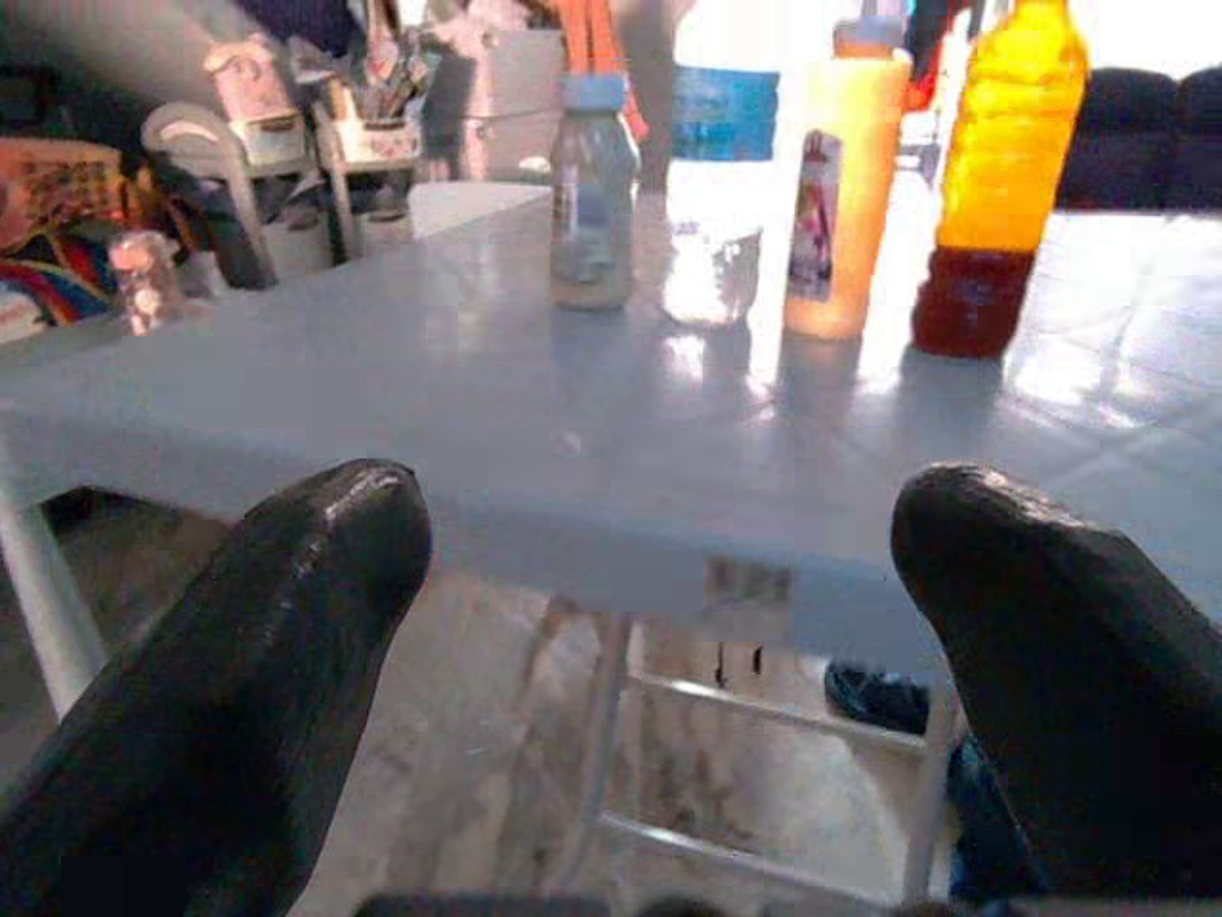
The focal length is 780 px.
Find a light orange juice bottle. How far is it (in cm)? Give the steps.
Position in the image: (844, 172)
Opposite edges: (818, 336), (861, 40)
Apparent span = √((861 − 818)² + (336 − 40)²) = 299 px
Actual span ≈ 14.9 cm
Depth = focal length × actual span ÷ apparent span = 780 × 14.9 ÷ 299 = 38.9 cm
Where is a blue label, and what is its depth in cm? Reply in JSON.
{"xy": [724, 119], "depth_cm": 40.6}
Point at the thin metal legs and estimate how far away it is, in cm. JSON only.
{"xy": [606, 723], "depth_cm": 85.9}
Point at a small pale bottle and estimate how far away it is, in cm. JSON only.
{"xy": [594, 191], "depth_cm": 45.3}
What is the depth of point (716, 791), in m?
1.047
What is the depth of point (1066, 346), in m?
0.435
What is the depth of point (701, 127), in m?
0.411
